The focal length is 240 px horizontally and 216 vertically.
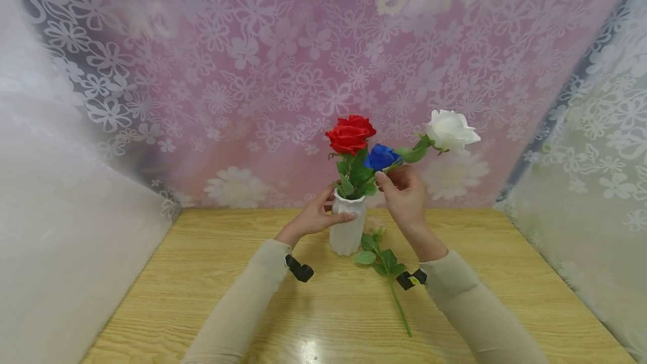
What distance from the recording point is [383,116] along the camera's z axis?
1.802ft

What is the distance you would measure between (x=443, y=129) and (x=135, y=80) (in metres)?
0.561

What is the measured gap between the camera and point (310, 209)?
49.2 cm

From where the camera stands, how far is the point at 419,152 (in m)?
0.412

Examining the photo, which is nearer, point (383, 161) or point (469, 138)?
point (469, 138)

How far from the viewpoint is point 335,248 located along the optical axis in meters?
0.614

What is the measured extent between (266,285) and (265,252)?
59mm

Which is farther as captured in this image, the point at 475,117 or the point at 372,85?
the point at 475,117

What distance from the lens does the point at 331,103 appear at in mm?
527

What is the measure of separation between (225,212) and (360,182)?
47.0 centimetres

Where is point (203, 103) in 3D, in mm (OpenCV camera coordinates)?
(-233, -179, 498)

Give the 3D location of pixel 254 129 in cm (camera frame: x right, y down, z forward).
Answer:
(-15.0, -14.0, 58.3)

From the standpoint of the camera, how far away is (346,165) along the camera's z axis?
1.606ft

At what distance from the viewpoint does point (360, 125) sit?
1.542 ft

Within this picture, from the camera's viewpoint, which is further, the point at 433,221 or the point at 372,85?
the point at 433,221

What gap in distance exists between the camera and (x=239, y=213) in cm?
76.1

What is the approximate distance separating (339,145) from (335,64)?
19.1cm

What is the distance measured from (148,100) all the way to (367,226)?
1.965ft

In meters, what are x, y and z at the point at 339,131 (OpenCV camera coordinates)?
(0.042, -0.105, 0.448)

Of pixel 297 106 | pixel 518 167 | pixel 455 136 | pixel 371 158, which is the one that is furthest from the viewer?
pixel 518 167

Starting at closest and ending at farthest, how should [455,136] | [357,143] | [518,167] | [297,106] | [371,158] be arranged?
[455,136] < [357,143] < [371,158] < [297,106] < [518,167]

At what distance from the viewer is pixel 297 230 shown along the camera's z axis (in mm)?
462

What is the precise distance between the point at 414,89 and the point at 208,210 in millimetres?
690
